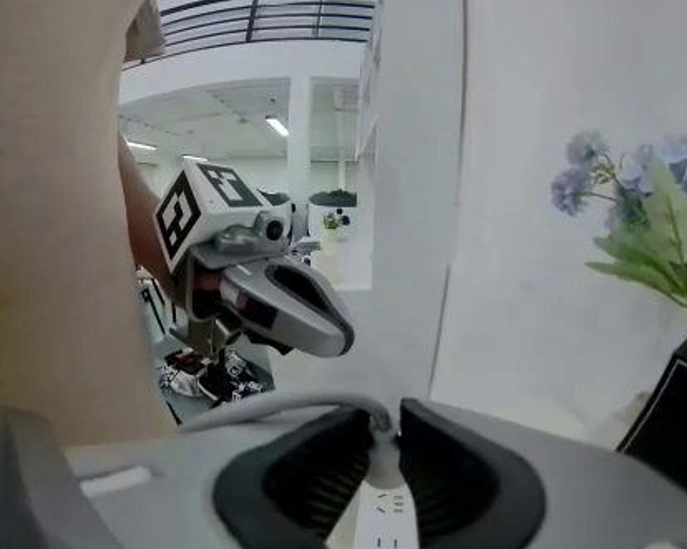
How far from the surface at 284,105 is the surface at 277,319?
Approximately 423.3 centimeters.
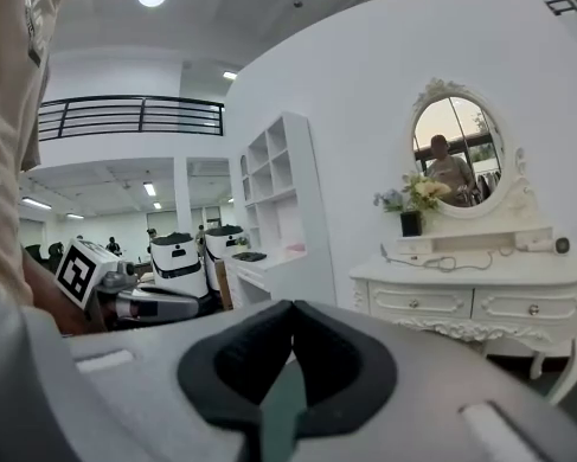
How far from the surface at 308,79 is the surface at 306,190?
Approximately 105.5 centimeters.
